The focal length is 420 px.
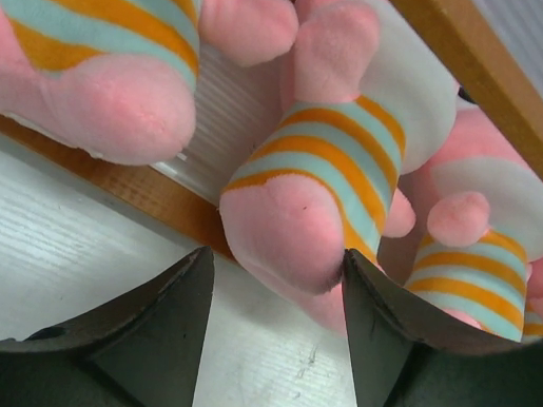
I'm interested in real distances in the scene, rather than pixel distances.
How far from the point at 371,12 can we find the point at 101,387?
0.521 feet

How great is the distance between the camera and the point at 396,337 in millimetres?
71

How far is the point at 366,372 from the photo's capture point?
9.7cm

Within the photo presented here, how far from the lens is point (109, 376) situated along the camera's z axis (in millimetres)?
67

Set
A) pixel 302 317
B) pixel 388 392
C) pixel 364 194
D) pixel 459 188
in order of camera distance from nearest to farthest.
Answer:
pixel 388 392 < pixel 364 194 < pixel 459 188 < pixel 302 317

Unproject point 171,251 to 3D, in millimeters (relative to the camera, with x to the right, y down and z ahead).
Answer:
(-51, 25, 217)

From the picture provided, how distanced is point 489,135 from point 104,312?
0.23 metres

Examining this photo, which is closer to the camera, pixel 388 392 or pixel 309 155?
pixel 388 392

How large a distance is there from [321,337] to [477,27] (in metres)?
0.21

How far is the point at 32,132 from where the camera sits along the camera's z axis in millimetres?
166

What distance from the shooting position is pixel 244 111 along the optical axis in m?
0.24

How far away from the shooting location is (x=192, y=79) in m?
0.14

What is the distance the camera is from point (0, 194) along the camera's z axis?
0.588ft

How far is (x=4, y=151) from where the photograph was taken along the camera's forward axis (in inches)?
7.16

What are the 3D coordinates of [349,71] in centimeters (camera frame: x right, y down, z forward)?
(3.3, -5.6, 17.4)

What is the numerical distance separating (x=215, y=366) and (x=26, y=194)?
0.408 ft

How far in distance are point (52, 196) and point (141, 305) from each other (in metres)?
0.12

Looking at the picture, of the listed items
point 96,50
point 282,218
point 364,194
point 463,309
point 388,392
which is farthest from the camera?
point 463,309

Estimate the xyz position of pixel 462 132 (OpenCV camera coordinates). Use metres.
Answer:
(0.113, -0.042, 0.240)

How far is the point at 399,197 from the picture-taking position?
21.4 cm

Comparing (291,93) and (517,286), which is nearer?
(291,93)

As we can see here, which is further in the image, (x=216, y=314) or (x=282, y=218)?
(x=216, y=314)

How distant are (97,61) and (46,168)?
0.312 feet
